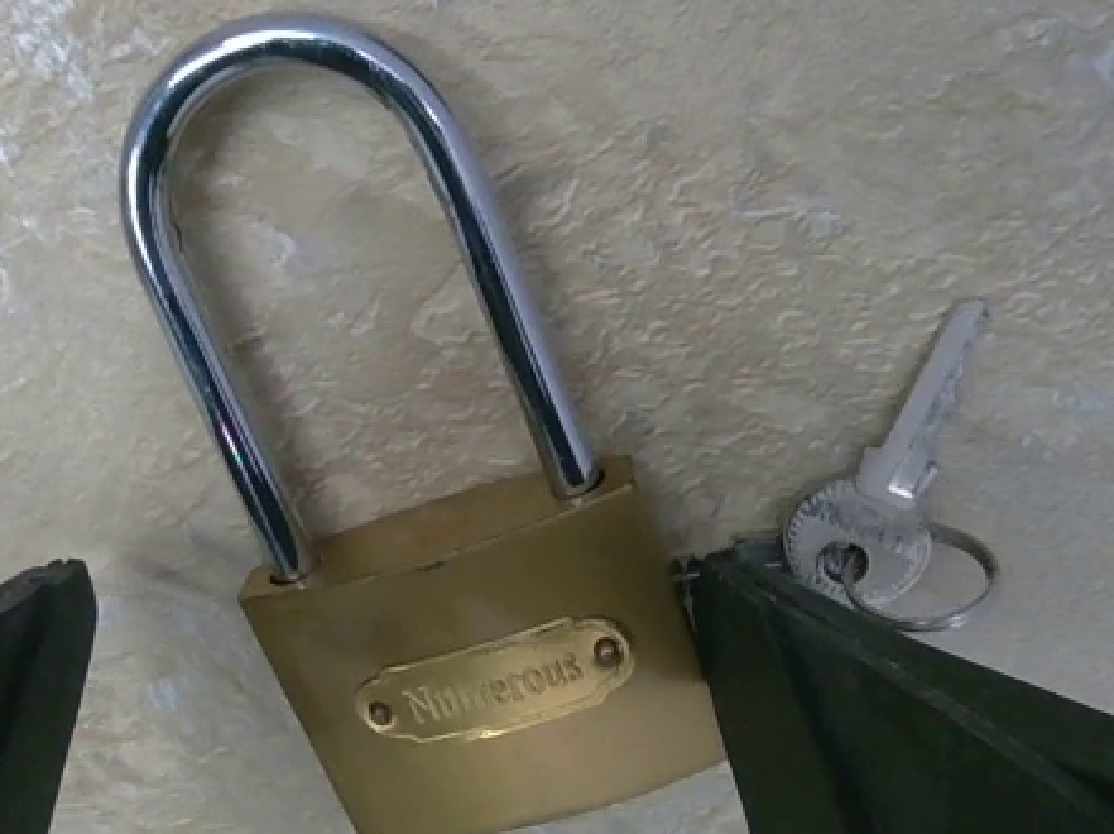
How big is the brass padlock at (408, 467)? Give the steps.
Physical size ~ 11.5 cm
Opposite edges: (225, 28), (553, 816)
Size in pixels = sqrt((553 - 225)**2 + (816 - 28)**2) = 854 px
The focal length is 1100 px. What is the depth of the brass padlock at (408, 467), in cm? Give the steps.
Distance = focal length * physical size / size in pixels = 1100 * 11.5 / 854 = 14.8 cm
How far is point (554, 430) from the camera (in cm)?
14.3
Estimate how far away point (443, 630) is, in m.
0.146
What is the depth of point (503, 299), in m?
0.141
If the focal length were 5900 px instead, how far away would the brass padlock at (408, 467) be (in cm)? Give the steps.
Distance = focal length * physical size / size in pixels = 5900 * 11.5 / 854 = 79.4 cm
